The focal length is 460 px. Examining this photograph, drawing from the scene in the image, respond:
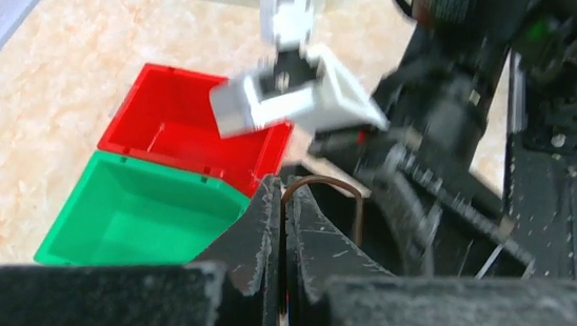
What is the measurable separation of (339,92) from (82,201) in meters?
0.342

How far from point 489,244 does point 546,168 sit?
355 mm

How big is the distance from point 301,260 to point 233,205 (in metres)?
0.386

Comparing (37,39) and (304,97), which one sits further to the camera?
(37,39)

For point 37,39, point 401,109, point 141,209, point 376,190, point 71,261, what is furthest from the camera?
point 37,39

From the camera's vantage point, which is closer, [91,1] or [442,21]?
[442,21]

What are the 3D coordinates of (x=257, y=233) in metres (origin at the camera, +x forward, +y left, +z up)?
(0.095, 0.006, -0.014)

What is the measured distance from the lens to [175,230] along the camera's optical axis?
50.1 centimetres

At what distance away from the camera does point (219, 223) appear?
19.72 inches

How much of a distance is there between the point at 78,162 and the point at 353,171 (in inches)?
17.56

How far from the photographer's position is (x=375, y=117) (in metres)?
0.210

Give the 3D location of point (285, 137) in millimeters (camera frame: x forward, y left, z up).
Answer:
(514, 3, 30)

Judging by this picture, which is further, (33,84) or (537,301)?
(33,84)

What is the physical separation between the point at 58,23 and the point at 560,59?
0.666 m

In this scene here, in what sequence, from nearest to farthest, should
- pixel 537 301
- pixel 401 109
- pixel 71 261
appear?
pixel 537 301
pixel 401 109
pixel 71 261

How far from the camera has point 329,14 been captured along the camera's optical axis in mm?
641

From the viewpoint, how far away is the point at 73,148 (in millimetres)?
560

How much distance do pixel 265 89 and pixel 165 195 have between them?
12.93 inches

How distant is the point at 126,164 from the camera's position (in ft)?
1.493

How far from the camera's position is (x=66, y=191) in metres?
0.532

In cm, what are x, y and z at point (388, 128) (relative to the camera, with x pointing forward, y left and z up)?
(21.1, -4.6, 1.6)

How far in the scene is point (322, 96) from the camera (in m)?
0.205

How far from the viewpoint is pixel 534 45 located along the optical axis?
265mm
